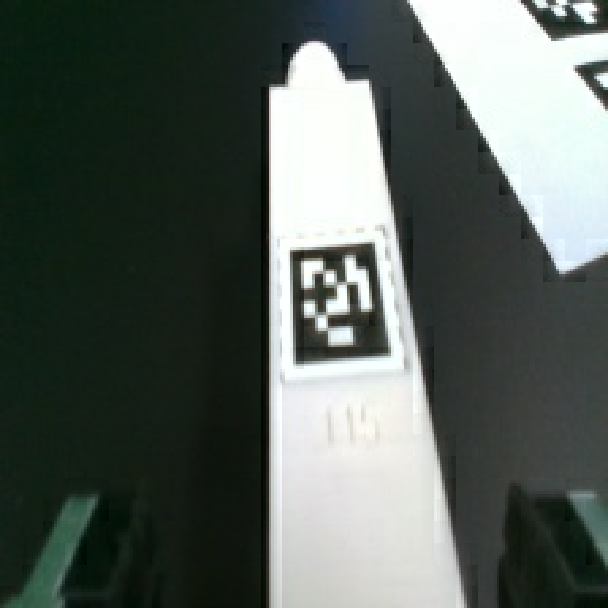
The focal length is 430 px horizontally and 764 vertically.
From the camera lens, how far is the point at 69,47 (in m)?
0.207

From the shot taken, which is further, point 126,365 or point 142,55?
point 142,55

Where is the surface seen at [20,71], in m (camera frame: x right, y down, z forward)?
(-0.134, -0.059, 0.199)

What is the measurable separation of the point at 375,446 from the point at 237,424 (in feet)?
0.170

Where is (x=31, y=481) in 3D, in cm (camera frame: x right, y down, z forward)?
(-7.3, 2.7, 11.3)

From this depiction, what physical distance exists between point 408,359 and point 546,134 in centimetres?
12.0

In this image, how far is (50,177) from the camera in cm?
16.6

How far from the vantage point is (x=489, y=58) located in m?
0.194

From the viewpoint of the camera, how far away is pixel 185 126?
178mm

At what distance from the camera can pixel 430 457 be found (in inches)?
3.02

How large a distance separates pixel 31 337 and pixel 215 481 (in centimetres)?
6.8

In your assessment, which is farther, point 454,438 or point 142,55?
point 142,55

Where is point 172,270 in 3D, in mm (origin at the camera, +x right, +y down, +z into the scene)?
(-45, -5, 143)

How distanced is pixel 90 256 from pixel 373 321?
0.345 ft

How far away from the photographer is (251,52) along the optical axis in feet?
0.662

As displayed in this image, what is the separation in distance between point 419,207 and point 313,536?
3.95 inches

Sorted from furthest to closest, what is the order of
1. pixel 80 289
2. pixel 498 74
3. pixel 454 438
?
1. pixel 498 74
2. pixel 80 289
3. pixel 454 438

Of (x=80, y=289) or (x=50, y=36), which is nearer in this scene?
(x=80, y=289)

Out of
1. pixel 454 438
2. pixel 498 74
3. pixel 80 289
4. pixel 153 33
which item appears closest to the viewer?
pixel 454 438

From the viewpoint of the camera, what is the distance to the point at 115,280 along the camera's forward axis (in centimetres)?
14.2

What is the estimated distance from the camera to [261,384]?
0.124 m

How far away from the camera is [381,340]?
88 millimetres
